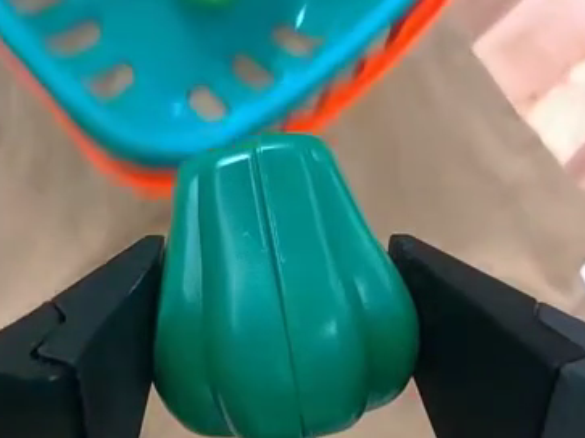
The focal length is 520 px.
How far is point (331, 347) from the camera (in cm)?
8.2
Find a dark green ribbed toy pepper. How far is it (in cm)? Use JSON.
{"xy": [287, 319], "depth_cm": 8.3}
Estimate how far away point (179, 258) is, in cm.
9.3
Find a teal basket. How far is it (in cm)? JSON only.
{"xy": [176, 73], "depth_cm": 25.6}
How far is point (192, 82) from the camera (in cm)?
25.8
